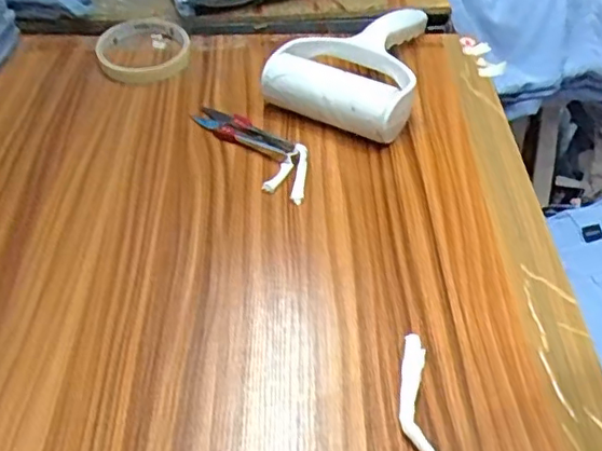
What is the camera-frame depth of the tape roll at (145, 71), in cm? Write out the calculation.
Edge pixels: (94, 50), (190, 50)
Actual size parallel to the image plane ≈ 8.5 cm
Size in the image = 190 - 94 = 96 px
Focal length ≈ 640 px
Distance = focal length * actual size / size in the image = 640 * 8.5 / 96 = 56.7 cm
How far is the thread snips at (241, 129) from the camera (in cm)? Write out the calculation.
Edge pixels: (195, 116), (291, 154)
Actual size parallel to the image plane ≈ 7.9 cm
Size in the image = sqrt((291 - 195)^2 + (154 - 116)^2) = 103 px
Distance = focal length * actual size / size in the image = 640 * 7.9 / 103 = 49.1 cm
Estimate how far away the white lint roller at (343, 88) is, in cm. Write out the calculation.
Edge pixels: (260, 77), (416, 77)
Actual size parallel to the image plane ≈ 13.1 cm
Size in the image = 416 - 260 = 156 px
Distance = focal length * actual size / size in the image = 640 * 13.1 / 156 = 53.7 cm
